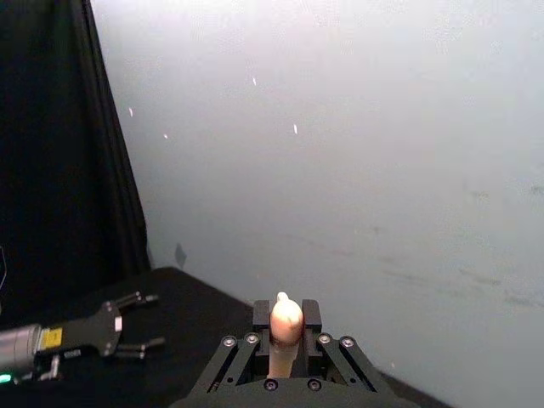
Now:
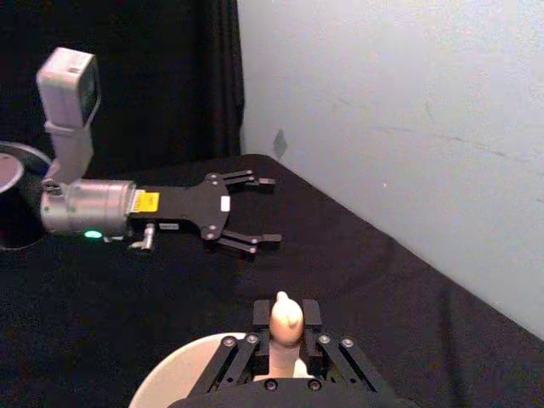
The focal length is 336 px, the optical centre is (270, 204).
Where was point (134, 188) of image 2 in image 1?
[40, 329]
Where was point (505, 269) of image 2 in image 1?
[338, 322]
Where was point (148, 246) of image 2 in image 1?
[55, 374]
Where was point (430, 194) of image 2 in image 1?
[284, 277]
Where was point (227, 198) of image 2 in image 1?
[119, 319]
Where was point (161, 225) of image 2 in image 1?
[65, 354]
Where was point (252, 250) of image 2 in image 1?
[142, 356]
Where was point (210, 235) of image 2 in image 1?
[106, 352]
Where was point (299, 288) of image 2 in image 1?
[195, 378]
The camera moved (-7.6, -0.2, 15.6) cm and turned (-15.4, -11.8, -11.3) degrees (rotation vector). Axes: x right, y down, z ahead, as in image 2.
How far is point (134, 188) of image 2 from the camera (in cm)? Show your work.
Same point in image 1: (40, 329)
Lens distortion: small
With the camera's turn undone = (40, 329) rotated by (15.4, 11.8, 11.3) degrees = (129, 192)
Shift in x = 129 - 134 = -5 px, too small to triangulate
Depth by eye ~ 34.1 cm
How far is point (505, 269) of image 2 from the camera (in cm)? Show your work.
Same point in image 1: (338, 322)
Lens distortion: small
With the camera's turn undone = (338, 322) rotated by (15.4, 11.8, 11.3) degrees = (391, 249)
Shift in x = 391 - 505 = -114 px
Pixels from centre = 391 - 270 = 121 px
Depth = (focal length * move right - pixels from centre * move ahead) / shift = (336 * (-7.6) - 121 * 15.6) / (-114) = (-2553.6 - 1887.6) / (-114) = -4441.2 / (-114) = 39.0 cm
